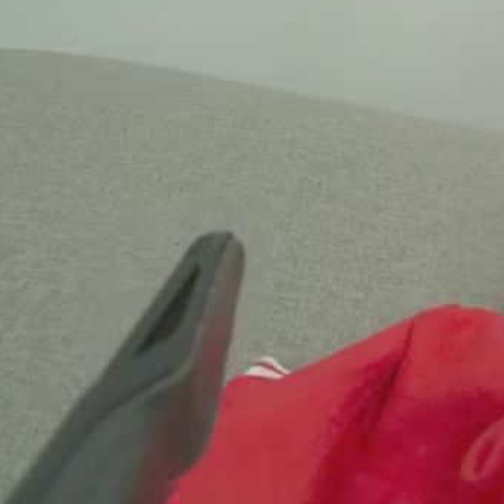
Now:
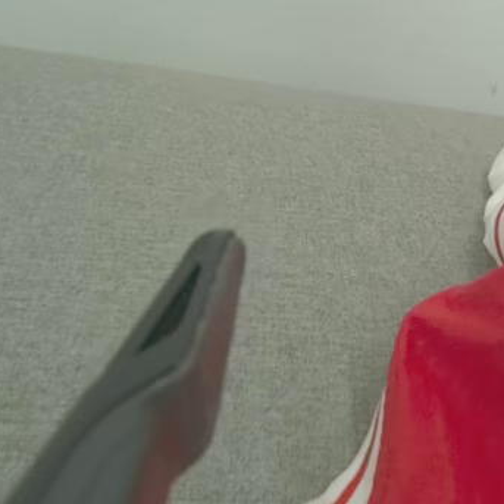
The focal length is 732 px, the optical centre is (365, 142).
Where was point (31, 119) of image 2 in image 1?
[268, 145]
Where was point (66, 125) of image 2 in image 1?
[298, 152]
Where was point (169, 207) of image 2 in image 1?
[397, 230]
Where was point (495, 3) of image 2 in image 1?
out of view
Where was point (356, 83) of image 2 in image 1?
out of view
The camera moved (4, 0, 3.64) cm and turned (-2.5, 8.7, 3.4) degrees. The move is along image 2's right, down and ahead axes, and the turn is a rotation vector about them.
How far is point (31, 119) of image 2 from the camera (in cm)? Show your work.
Same point in image 1: (268, 145)
Lens distortion: small
With the camera's turn undone = (268, 145) rotated by (2.5, -8.7, -3.4) degrees = (151, 122)
Parallax in x = 151 - 31 = 120 px
Pixels from centre = 151 - 365 = -214 px
Depth = (focal length * move right - pixels from centre * move ahead) / parallax = (732 * 4 - (-214) * 3.64) / 120 = (2928 - (-778.96)) / 120 = 3706.96 / 120 = 30.9 cm
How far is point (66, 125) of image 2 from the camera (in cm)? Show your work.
Same point in image 1: (298, 152)
Lens distortion: small
With the camera's turn undone = (298, 152) rotated by (2.5, -8.7, -3.4) degrees = (183, 127)
Parallax in x = 183 - 66 = 117 px
Pixels from centre = 183 - 365 = -182 px
Depth = (focal length * move right - pixels from centre * move ahead) / parallax = (732 * 4 - (-182) * 3.64) / 117 = (2928 - (-662.48)) / 117 = 3590.48 / 117 = 30.7 cm
